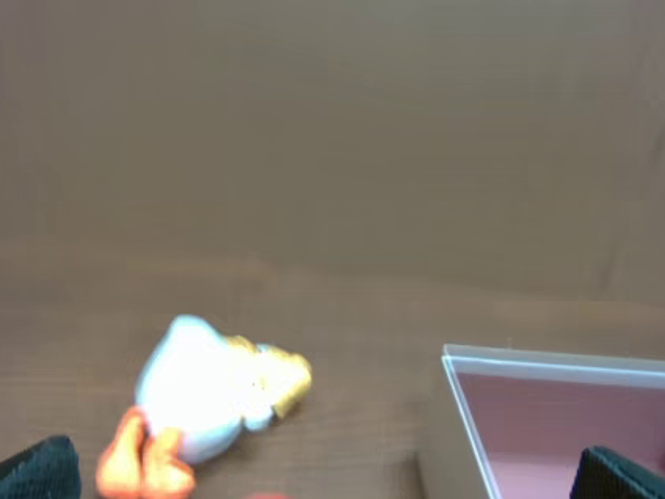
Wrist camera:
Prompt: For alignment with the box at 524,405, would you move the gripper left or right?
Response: Right.

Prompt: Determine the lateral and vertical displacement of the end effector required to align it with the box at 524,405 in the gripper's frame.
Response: 13cm to the right, 15cm down.

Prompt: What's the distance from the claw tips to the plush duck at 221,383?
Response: Approx. 25cm.

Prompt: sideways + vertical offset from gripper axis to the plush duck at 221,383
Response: 7cm to the left, 14cm down.

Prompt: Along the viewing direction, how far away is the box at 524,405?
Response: Approx. 34cm.

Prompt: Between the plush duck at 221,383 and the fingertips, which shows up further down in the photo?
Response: The fingertips.

